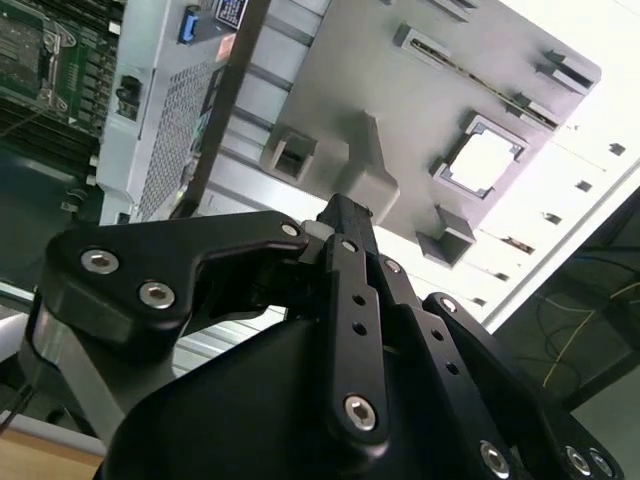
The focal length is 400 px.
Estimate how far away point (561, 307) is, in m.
1.48
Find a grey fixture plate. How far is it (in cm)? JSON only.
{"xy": [354, 70], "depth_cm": 32.3}
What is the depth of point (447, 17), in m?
0.30
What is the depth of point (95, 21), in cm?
30.1
